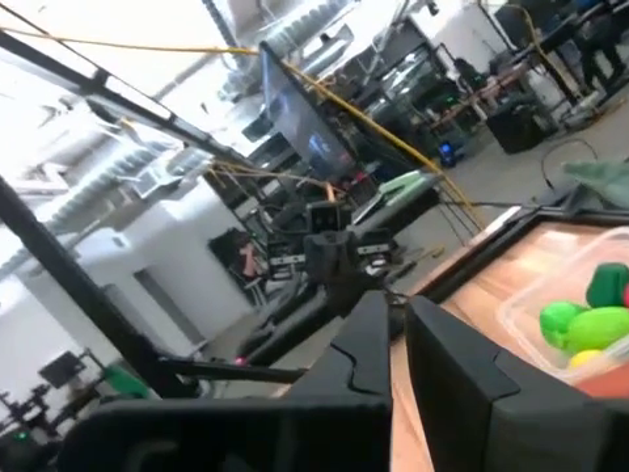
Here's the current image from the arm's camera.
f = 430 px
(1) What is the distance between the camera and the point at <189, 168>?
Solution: 5.17 m
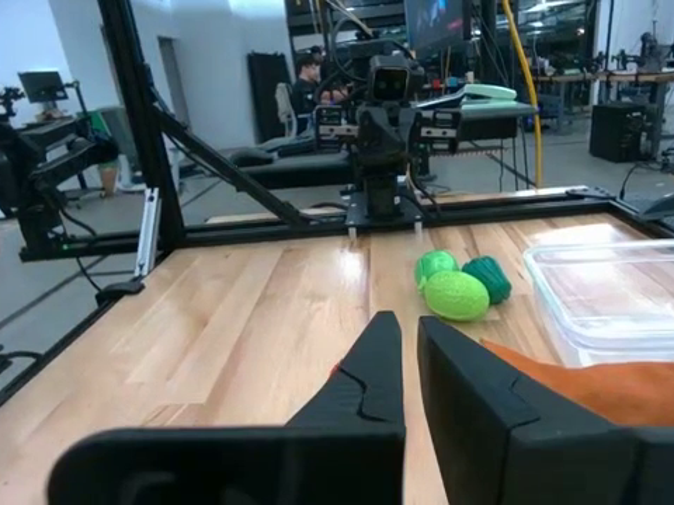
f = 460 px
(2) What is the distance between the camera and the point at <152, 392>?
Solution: 0.42 m
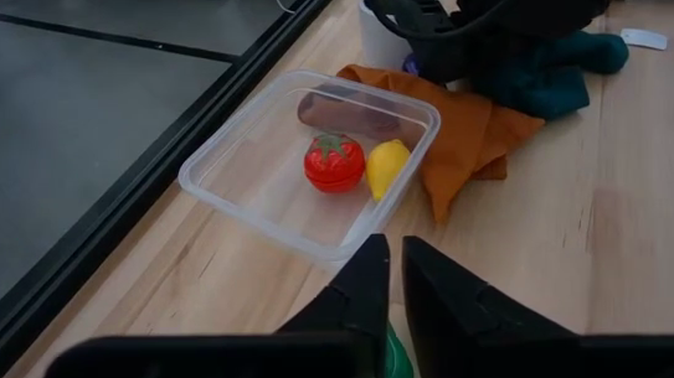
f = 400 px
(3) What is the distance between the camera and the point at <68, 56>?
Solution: 2.59 m
